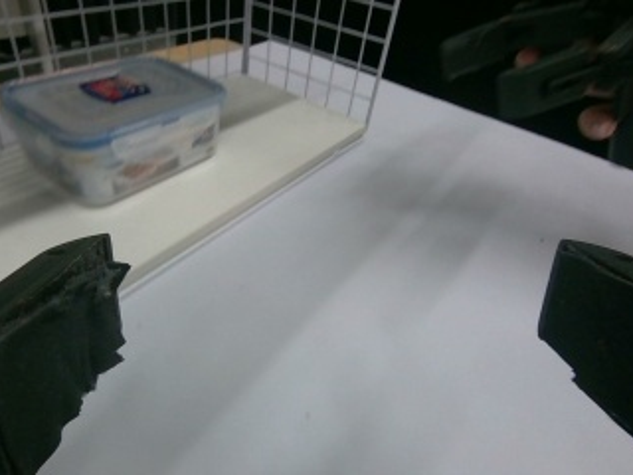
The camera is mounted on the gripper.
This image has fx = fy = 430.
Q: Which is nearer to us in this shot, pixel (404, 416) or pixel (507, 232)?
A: Looking at pixel (404, 416) and pixel (507, 232), the camera sits closer to pixel (404, 416).
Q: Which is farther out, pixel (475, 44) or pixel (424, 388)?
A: For pixel (475, 44) versus pixel (424, 388), the deeper object is pixel (475, 44).
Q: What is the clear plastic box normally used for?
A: Storing food
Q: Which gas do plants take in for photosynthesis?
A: Plants take in carbon dioxide for photosynthesis.
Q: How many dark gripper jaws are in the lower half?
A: There are two dark gripper jaws in the lower half.
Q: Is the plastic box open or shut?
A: The plastic box is shut.
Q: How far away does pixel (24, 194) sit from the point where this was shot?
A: Measured from the camera, pixel (24, 194) is 0.25 m away.
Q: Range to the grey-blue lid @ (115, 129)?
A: From the lens, the grey-blue lid @ (115, 129) is about 0.23 m away.
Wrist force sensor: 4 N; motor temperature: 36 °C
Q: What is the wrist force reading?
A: The wrist force sensor reads 4 N.
